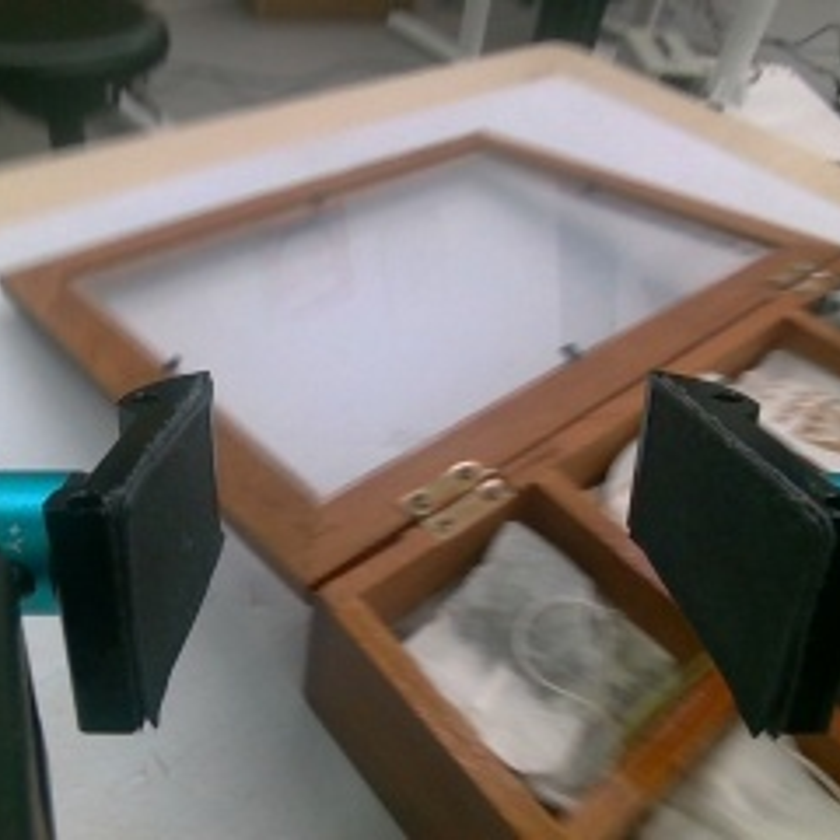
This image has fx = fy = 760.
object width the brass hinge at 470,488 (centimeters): 1.4
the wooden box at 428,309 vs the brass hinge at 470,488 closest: brass hinge
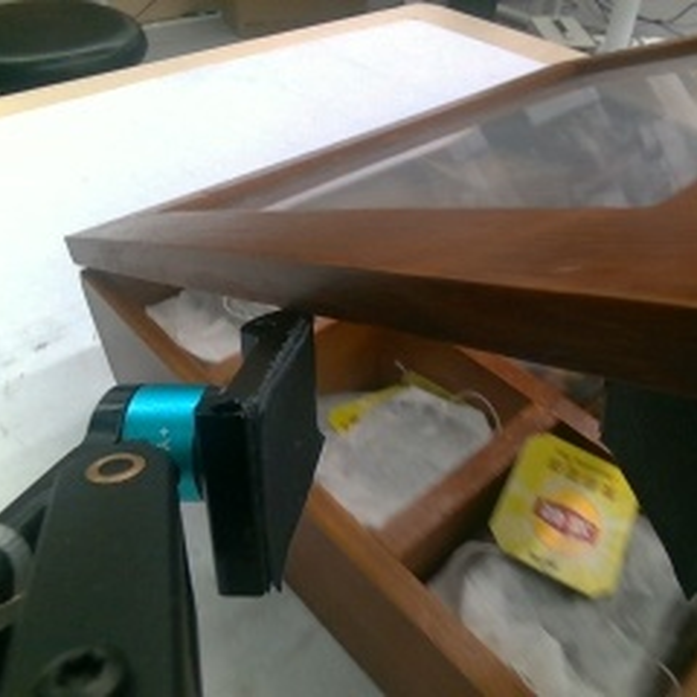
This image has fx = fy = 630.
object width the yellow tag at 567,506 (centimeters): 2.8
